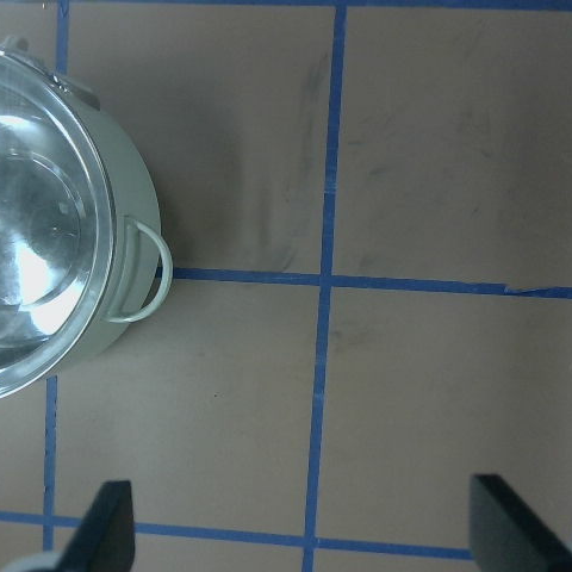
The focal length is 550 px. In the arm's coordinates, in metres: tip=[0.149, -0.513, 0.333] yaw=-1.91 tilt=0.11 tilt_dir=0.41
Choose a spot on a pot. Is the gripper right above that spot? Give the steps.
Pot: pixel (128, 228)
Spot straight below the gripper: (298, 346)
Error right in the image: about -0.109 m
Error up in the image: about 0.095 m
Image right, in the arm's axes = (cos(yaw), sin(yaw)) = (cos(-1.91), sin(-1.91)) = (-0.333, -0.943)
Image up, in the arm's axes = (-sin(yaw), cos(yaw)) = (0.943, -0.333)
Move = error right * image right + error up * image up = -0.109 * (-0.333, -0.943) + 0.095 * (0.943, -0.333) = (0.126, 0.071) m
New position = tip + move = (0.149, -0.513) + (0.126, 0.071) = (0.275, -0.442) m
Distance to move = sqrt(0.126^2 + 0.071^2) = 0.145 m
Lined up (within 0.02 m)? 0.145 >= 0.02, so no
